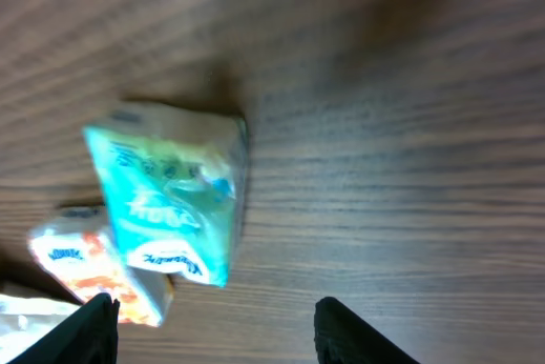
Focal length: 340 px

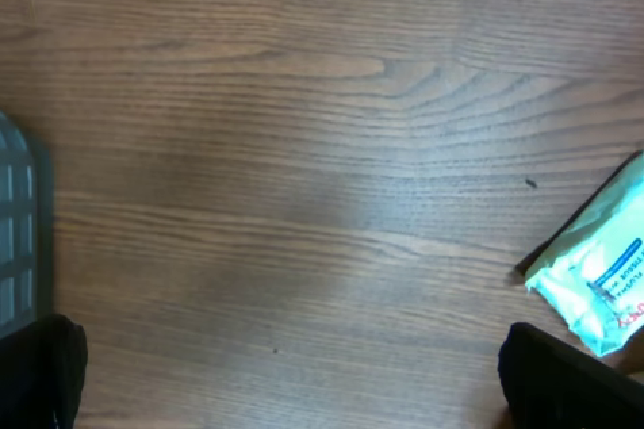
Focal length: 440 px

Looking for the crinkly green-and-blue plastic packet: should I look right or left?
right
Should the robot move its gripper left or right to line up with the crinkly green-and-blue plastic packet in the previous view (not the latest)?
left
